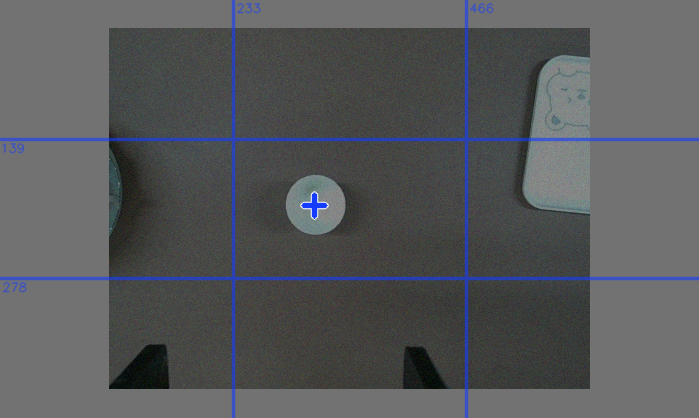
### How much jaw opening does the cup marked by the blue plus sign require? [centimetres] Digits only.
7.9

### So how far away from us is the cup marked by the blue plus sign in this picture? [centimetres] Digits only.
53.6

